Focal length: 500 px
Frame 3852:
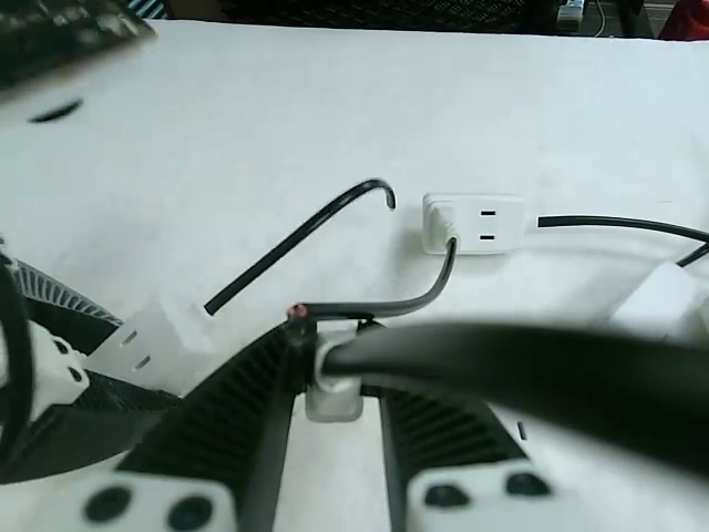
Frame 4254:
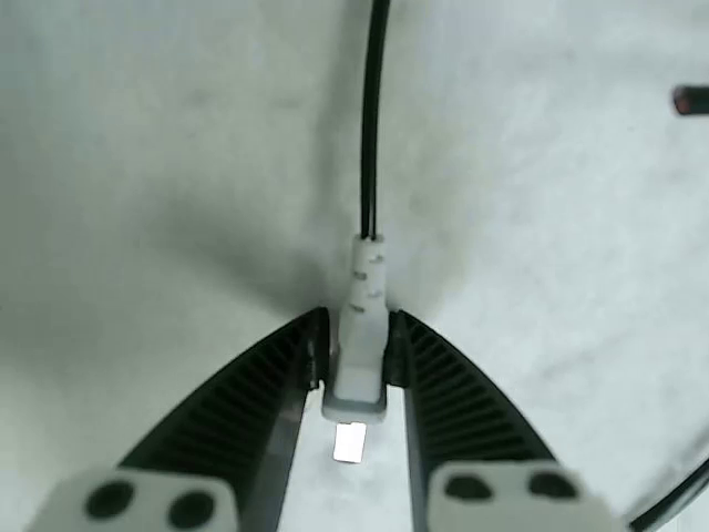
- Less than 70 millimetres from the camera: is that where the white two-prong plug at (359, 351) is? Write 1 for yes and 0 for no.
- 0
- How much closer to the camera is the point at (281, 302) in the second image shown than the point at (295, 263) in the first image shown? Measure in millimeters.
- 149 millimetres
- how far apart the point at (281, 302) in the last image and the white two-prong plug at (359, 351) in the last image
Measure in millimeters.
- 24 millimetres
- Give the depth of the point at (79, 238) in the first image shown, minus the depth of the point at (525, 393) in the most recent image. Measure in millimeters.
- 160 millimetres
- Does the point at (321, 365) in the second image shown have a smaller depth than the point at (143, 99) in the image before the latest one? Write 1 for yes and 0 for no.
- 1
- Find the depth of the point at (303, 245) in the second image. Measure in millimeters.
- 122 millimetres
